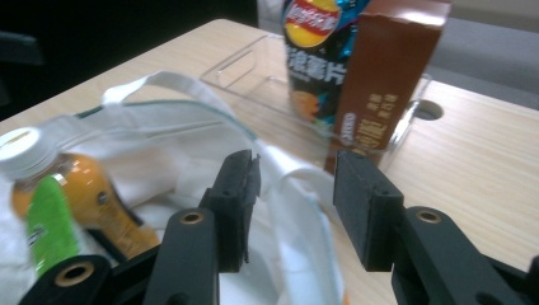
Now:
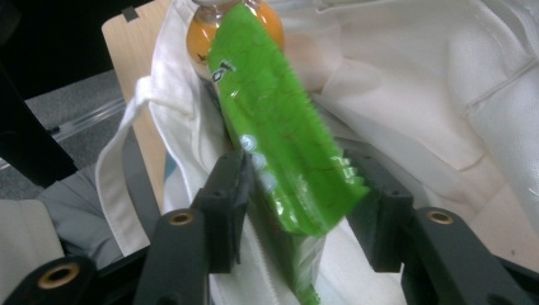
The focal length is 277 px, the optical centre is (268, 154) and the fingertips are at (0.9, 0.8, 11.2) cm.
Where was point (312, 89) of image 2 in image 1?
[166, 191]
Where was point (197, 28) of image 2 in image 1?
[17, 196]
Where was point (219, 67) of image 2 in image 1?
[34, 231]
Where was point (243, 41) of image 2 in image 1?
[50, 208]
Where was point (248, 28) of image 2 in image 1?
[53, 197]
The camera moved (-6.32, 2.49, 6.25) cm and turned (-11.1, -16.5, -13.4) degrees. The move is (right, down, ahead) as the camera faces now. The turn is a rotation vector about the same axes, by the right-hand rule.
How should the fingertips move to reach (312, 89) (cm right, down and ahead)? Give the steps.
In image 1: (166, 191)
Lens distortion: small
Corrected for the turn = (166, 191) rotated by (11.1, 16.5, 13.4) degrees = (250, 122)
Parallax in x = 250 - 312 = -62 px
Pixels from centre = 250 - 268 = -18 px
Depth = (focal length × move right - pixels from centre × move ahead) / parallax = (277 × (-6.32) - (-18) × 6.25) / (-62) = (-1750.64 - (-112.5)) / (-62) = -1638.14 / (-62) = 26.4 cm
Right of the camera = (x - centre x) × depth / focal length = (312 - 268) × 26.4 / 277 = 4.2 cm
Down from the camera = (y - centre y) × depth / focal length = (89 - 154) × 26.4 / 277 = -6.2 cm
From the fingertips = (right, down, depth) - fingertips = (4.2, -6.2, 26.4) - (0.9, 0.8, 11.2) = (3.3, -7.0, 15.2) cm
Between the fingers? no
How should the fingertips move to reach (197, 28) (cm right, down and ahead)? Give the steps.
In image 1: (17, 196)
Lens distortion: small
Corrected for the turn = (17, 196) rotated by (11.1, 16.5, 13.4) degrees = (137, 99)
Parallax in y = 99 - 28 = 71 px
Pixels from centre = 99 - 154 = -55 px
Depth = (focal length × move down - pixels from centre × move ahead) / parallax = (277 × 2.49 - (-55) × 6.25) / 71 = (689.73 - (-343.75)) / 71 = 1033.48 / 71 = 14.6 cm
Right of the camera = (x - centre x) × depth / focal length = (197 - 268) × 14.6 / 277 = -3.7 cm
Down from the camera = (y - centre y) × depth / focal length = (28 - 154) × 14.6 / 277 = -6.6 cm
From the fingertips = (right, down, depth) - fingertips = (-3.7, -6.6, 14.6) - (0.9, 0.8, 11.2) = (-4.6, -7.4, 3.4) cm
Between the fingers? no
